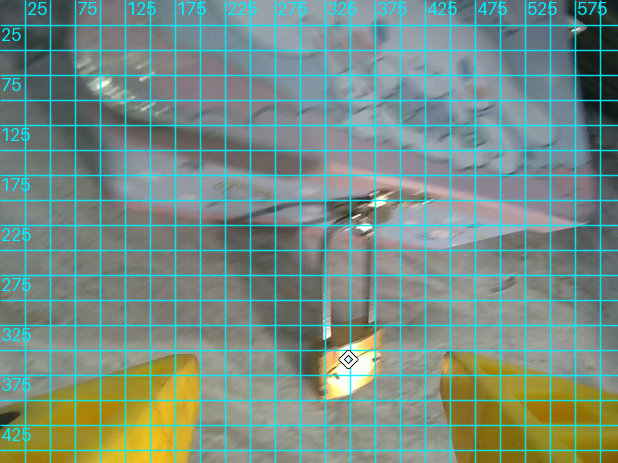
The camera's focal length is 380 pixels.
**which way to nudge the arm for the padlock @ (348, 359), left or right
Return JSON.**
{"value": "right"}

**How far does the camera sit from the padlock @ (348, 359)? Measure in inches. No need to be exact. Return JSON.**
{"value_in": 6}

